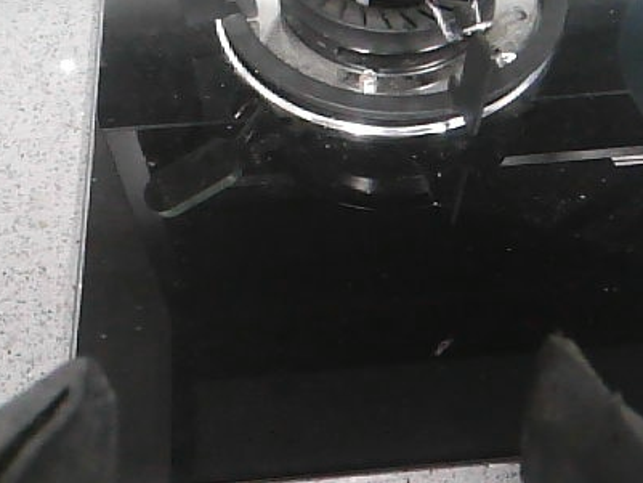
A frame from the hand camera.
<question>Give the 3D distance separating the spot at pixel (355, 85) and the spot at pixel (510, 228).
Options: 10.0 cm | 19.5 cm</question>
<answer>10.0 cm</answer>
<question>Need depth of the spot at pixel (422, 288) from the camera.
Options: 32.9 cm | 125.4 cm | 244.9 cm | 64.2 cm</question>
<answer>32.9 cm</answer>
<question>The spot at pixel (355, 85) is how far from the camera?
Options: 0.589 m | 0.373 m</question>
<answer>0.373 m</answer>
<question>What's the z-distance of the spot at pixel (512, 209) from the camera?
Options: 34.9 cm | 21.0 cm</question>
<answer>34.9 cm</answer>
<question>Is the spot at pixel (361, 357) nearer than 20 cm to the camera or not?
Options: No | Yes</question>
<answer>No</answer>
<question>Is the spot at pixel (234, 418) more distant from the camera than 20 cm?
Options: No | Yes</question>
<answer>Yes</answer>
